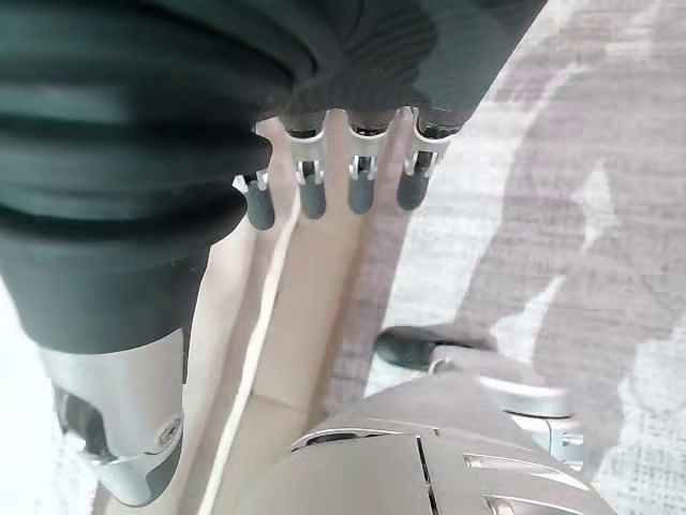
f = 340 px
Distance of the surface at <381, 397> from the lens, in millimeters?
Approx. 159 millimeters
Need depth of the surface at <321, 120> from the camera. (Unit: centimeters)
Approx. 12 centimeters
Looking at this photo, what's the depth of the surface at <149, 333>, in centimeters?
Approx. 6 centimeters
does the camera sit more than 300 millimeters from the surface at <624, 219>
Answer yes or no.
Yes
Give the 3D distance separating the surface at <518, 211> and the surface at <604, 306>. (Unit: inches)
Approx. 8 inches
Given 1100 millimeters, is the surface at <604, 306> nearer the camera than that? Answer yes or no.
Yes
